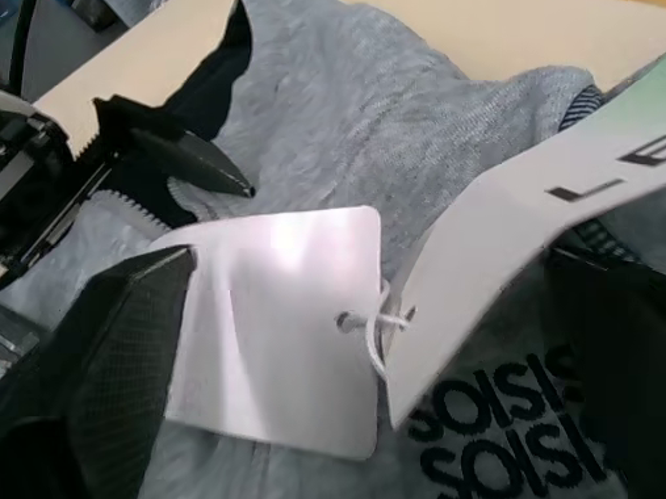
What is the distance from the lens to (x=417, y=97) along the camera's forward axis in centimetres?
14.1

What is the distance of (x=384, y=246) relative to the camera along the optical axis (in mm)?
123

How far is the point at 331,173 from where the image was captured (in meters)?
0.15

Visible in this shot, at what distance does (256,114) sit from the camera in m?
0.20

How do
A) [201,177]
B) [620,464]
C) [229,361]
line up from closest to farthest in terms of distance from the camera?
[620,464]
[229,361]
[201,177]

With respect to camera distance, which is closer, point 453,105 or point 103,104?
point 453,105

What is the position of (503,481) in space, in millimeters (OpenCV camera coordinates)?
(29, 39, 89)

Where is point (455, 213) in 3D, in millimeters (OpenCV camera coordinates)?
(23, -7, 97)

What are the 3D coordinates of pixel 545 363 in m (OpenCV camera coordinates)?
(0.038, 0.021, 0.095)

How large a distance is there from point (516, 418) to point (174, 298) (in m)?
0.06

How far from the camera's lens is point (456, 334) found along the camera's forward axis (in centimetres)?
7.6

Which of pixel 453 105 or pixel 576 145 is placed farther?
pixel 453 105

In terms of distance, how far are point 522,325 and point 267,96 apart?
0.15 metres

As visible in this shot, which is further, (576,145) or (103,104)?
(103,104)

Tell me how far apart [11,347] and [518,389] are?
137 millimetres

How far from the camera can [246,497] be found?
0.11m

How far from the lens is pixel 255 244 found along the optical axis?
12.1cm

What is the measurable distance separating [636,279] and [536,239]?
1.5 cm

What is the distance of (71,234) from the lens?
183 mm

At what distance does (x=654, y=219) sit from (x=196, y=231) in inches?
3.92

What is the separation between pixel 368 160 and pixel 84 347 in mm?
92

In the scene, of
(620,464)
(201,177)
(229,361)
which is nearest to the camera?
(620,464)

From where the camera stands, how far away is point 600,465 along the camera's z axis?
84 millimetres
